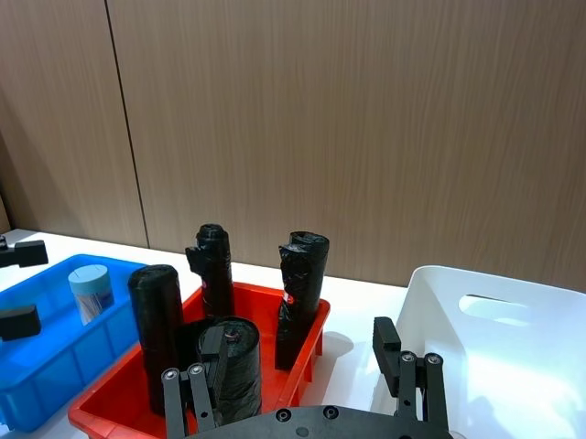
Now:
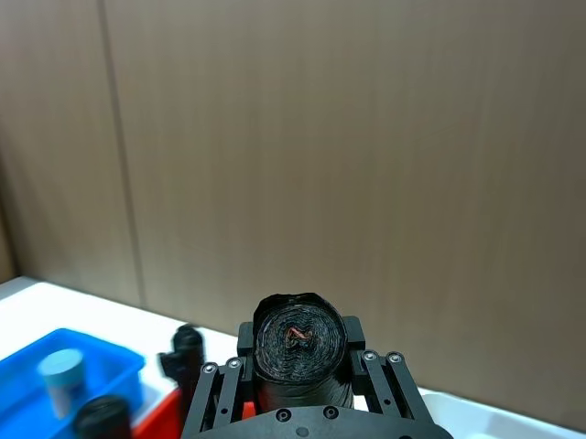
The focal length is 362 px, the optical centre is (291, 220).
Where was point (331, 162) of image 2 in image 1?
[330, 85]
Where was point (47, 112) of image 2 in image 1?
[42, 54]
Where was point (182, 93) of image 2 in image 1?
[185, 27]
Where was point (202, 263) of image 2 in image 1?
[207, 196]
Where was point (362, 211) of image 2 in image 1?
[358, 130]
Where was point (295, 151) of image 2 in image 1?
[295, 77]
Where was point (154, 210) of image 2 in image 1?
[157, 147]
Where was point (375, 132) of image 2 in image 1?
[370, 53]
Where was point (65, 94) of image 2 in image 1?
[62, 34]
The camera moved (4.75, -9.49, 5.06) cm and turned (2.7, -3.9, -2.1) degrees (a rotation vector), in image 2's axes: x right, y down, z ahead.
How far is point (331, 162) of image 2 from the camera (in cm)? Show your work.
Match in image 1: (330, 85)
Lens distortion: small
Corrected for the turn = (330, 85) rotated by (-2.7, 3.9, 2.1) degrees = (359, 105)
Disparity in y = 105 - 162 = -57 px
Pixels from centre = 105 - 220 = -115 px
Depth = (focal length · move down - pixels from centre · move ahead) / disparity = (362 · (-9.49) - (-115) · 5.06) / (-57) = (-3435.38 - (-581.9)) / (-57) = -2853.48 / (-57) = 50.1 cm
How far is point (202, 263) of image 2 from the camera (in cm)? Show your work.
Match in image 1: (207, 196)
Lens distortion: small
Corrected for the turn = (207, 196) rotated by (-2.7, 3.9, 2.1) degrees = (233, 211)
Disparity in y = 211 - 263 = -52 px
Pixels from centre = 211 - 220 = -9 px
Depth = (focal length · move down - pixels from centre · move ahead) / disparity = (362 · (-9.49) - (-9) · 5.06) / (-52) = (-3435.38 - (-45.54)) / (-52) = -3389.84 / (-52) = 65.2 cm
